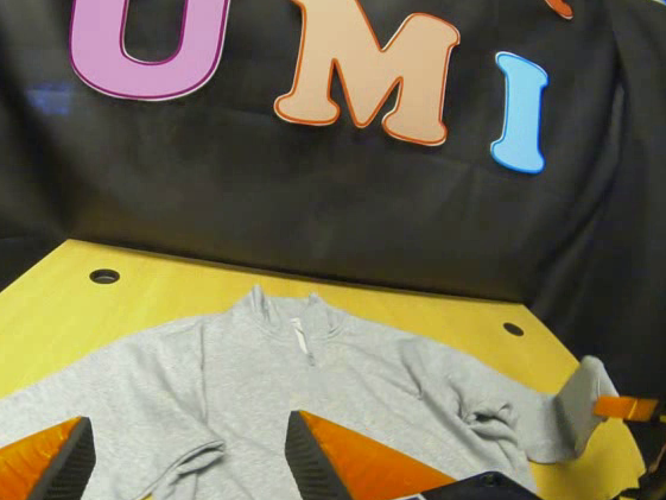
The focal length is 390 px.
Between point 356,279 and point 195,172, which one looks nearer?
point 195,172

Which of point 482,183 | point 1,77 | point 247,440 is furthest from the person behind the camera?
point 482,183

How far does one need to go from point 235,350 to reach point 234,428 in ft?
0.481

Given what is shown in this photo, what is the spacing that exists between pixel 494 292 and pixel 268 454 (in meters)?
0.649

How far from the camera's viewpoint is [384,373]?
50.8 centimetres

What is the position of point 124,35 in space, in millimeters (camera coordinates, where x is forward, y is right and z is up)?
(456, -298, 408)

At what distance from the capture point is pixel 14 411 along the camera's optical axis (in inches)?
9.19

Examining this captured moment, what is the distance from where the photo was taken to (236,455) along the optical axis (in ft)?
0.976

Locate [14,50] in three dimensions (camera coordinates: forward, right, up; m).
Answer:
(0.396, -0.500, 0.416)

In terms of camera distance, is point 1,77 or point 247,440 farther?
point 1,77

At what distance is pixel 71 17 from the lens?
0.413m

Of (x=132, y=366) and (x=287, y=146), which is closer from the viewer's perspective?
(x=132, y=366)

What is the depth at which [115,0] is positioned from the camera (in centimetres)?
42.2

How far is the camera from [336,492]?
9.1 centimetres

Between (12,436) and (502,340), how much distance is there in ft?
2.522

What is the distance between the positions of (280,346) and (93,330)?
10.01 inches

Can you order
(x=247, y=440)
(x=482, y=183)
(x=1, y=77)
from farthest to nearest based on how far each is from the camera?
(x=482, y=183) > (x=1, y=77) > (x=247, y=440)

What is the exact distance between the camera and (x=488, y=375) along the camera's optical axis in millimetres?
537

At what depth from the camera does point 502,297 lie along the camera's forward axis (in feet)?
2.638

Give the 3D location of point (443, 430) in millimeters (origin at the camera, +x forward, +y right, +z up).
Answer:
(418, 159, -244)

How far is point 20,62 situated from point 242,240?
560 millimetres

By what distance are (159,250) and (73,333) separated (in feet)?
0.986

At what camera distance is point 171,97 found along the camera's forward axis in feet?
1.728
